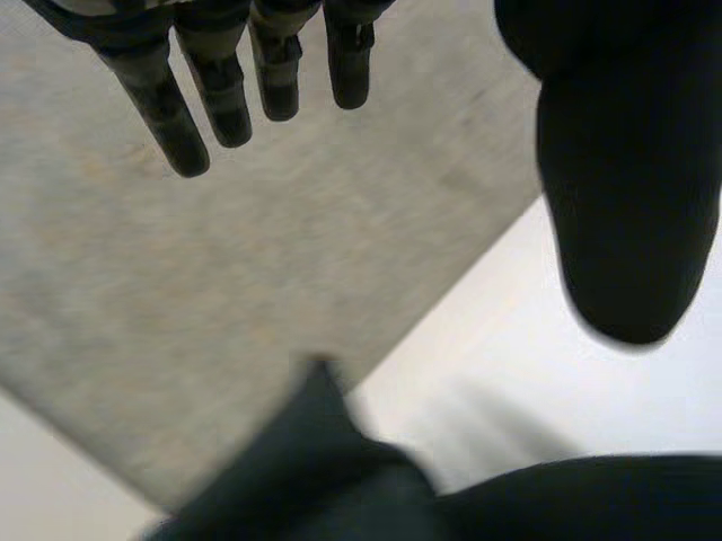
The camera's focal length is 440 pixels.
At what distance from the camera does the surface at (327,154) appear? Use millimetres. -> 586 millimetres
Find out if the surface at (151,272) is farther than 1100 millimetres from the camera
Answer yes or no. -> no
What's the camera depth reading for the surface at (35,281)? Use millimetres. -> 530 millimetres
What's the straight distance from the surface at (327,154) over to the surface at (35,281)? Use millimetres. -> 390 millimetres
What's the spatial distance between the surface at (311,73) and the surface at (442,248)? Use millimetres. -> 292 millimetres
